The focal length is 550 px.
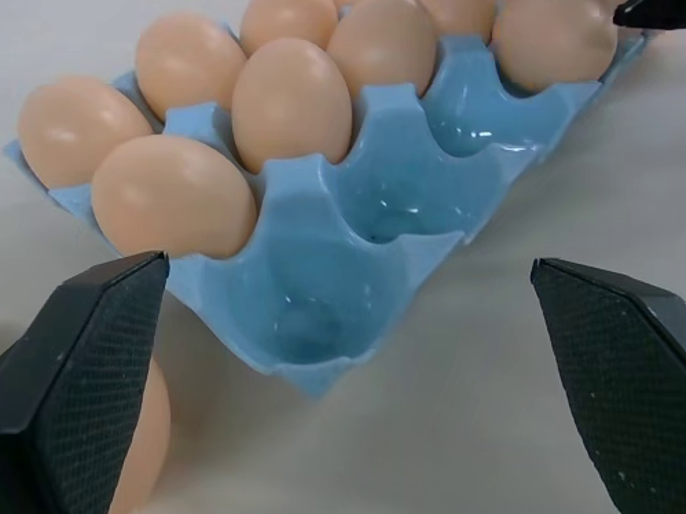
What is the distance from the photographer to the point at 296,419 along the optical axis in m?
0.142

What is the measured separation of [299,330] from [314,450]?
3.0 centimetres

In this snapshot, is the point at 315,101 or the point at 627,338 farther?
the point at 315,101

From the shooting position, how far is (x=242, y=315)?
0.135 metres

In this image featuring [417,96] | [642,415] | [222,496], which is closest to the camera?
[642,415]

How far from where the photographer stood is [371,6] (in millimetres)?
181

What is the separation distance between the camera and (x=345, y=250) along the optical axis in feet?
0.476

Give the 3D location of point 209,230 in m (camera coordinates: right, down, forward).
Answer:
(-0.034, -0.007, 0.136)

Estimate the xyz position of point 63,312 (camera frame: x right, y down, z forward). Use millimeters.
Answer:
(-36, 7, 69)

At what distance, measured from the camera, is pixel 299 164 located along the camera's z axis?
0.148 m

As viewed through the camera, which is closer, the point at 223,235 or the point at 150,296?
the point at 150,296

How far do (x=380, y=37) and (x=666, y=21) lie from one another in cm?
8.7

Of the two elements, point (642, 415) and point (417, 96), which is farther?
point (417, 96)

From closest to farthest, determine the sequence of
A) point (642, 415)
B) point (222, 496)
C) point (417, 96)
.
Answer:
point (642, 415)
point (222, 496)
point (417, 96)

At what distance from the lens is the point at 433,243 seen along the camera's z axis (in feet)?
0.470

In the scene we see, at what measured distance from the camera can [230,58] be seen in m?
0.174

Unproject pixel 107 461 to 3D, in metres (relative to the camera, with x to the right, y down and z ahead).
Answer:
(-0.032, 0.028, 0.072)

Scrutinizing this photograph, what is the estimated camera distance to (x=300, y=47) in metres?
0.162

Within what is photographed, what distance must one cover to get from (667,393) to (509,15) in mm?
169

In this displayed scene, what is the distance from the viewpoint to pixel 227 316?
130mm

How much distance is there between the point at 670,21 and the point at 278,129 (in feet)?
0.406

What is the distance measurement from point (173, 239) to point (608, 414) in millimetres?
99

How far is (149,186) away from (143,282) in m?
0.049
